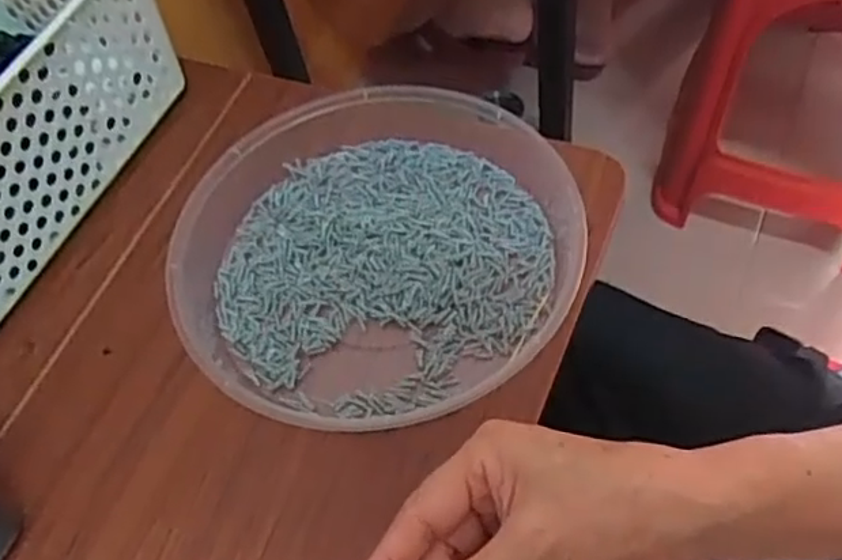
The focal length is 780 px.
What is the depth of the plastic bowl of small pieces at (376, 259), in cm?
46.2
